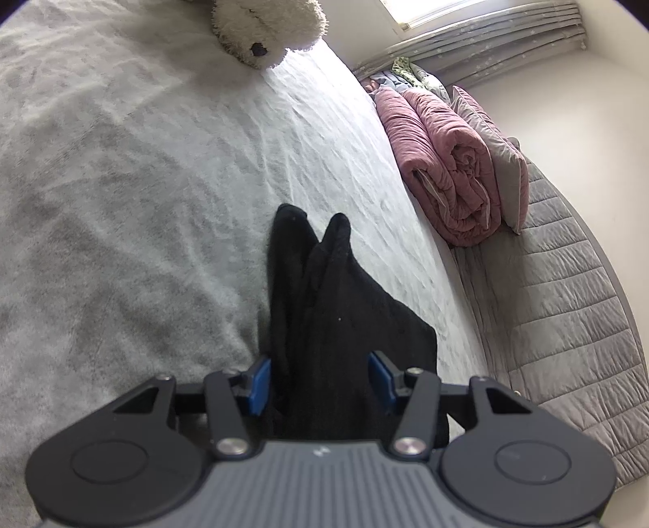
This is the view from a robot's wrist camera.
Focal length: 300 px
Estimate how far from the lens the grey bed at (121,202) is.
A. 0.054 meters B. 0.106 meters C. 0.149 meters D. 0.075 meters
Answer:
B
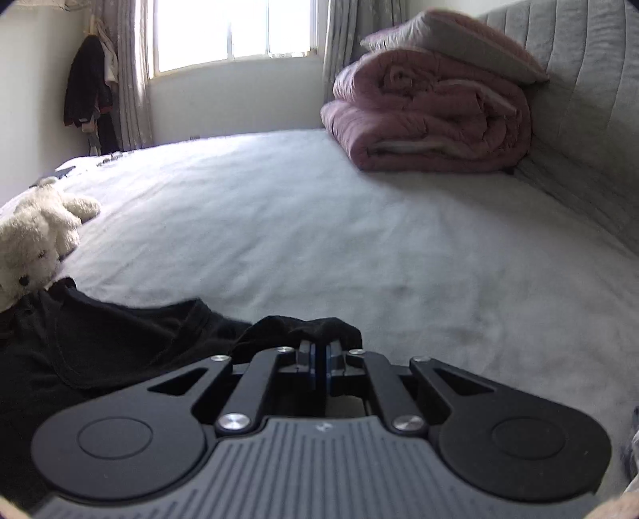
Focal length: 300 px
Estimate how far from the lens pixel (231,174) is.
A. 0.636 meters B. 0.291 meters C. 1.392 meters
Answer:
A
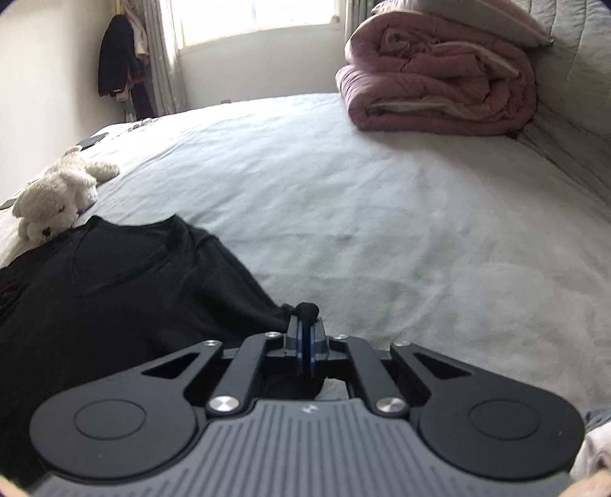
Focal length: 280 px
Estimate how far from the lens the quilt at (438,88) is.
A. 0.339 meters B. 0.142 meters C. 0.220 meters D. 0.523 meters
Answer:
D
